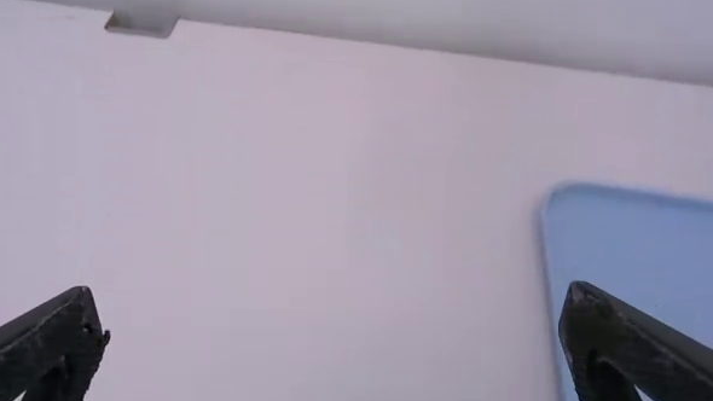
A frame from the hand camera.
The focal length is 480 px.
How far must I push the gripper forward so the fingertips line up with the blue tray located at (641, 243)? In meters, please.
Estimated 0.193 m.
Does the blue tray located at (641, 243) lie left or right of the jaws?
Right, judging by the image.
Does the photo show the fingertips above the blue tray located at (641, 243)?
No.
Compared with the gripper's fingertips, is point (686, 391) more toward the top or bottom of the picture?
Point (686, 391) is closer to the bottom edge than the gripper's fingertips.
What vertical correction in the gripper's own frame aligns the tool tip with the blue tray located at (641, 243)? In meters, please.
Move the gripper 0.135 m down.
